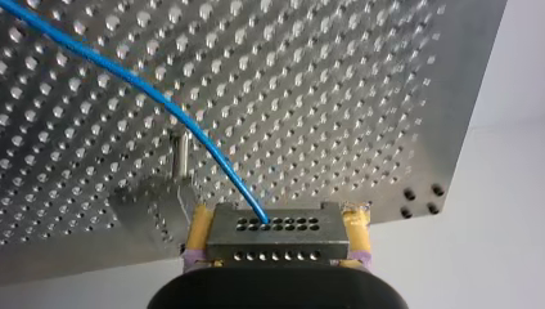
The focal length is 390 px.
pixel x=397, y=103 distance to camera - 35.9 centimetres.
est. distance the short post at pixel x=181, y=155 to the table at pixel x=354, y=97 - 16.0 centimetres.
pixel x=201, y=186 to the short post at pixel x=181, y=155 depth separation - 5.3 centimetres.
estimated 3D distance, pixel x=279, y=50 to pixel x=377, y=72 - 8.9 centimetres.
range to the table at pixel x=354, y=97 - 34.6 centimetres.
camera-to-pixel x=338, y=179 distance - 41.3 centimetres.
